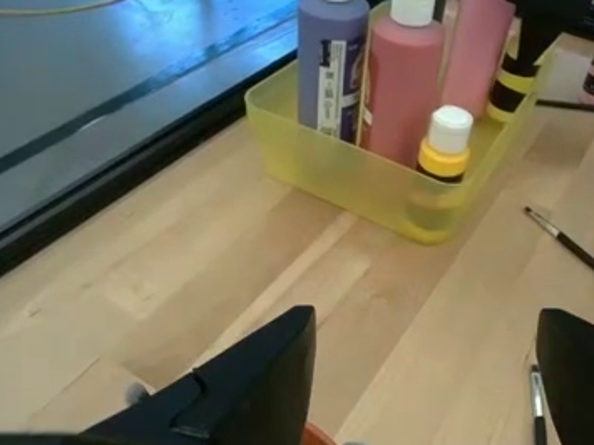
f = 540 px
### what is distance between the spot at [484, 395] and the spot at [497, 27]
In centimetres, please. Round it. Reply in plain English.
Just about 31cm.

### Is the spot at [497, 27] more in the foreground than the spot at [139, 300]?
No

### Need depth of the spot at [335, 372] from the camera. In centimetres, please. Round it. Reply in plain English.
Its depth is about 32cm.

### Please tell me the depth of the spot at [10, 34] as seen from the camera. In centimetres, please. Round it. Reply in plain English.
The depth is 244cm.

### the depth at the spot at [320, 27]? In centimetres, please. Round it. Reply in plain English.
It's about 37cm away.

### Which is the closer of the two, the spot at [484, 395] or the spot at [230, 255]? Reply in plain English.
Pretty sure it's the spot at [484, 395].

### Now find how far the spot at [320, 27] is from the spot at [10, 34]. In centimetres, please. Round it. Reply in plain English.
approx 247cm

### I want to know how far the spot at [335, 372] is from the spot at [230, 255]. In centimetres, please. Round it. Reply in plain English.
12cm

